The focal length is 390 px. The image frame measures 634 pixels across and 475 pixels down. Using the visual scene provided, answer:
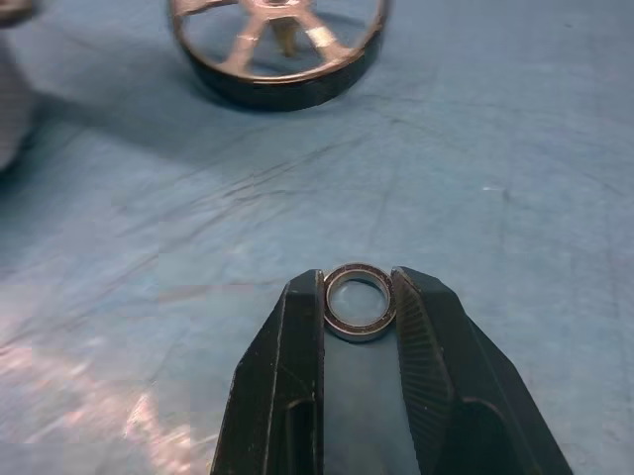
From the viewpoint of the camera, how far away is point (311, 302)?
77mm

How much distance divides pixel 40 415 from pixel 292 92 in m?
0.123

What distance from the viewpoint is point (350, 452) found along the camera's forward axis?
85 mm

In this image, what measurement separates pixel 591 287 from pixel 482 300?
0.032 m

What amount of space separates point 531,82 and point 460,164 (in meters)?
0.065

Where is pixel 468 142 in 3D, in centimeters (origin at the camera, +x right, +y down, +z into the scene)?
(5.6, -3.4, 14.1)

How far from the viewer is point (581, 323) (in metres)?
0.102

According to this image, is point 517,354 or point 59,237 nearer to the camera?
point 517,354

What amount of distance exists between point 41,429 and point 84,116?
0.110 m

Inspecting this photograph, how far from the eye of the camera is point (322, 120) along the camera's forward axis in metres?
0.147

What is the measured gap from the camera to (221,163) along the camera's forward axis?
0.443 ft

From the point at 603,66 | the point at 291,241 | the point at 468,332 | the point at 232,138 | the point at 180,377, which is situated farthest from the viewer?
the point at 603,66

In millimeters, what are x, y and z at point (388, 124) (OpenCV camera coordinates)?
(28, -43, 146)

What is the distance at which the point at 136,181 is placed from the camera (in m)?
0.131

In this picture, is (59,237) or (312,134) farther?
(312,134)

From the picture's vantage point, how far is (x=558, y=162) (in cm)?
13.7

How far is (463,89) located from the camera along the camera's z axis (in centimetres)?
15.9

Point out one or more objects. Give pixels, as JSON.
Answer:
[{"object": "small ring", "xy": [359, 301]}]
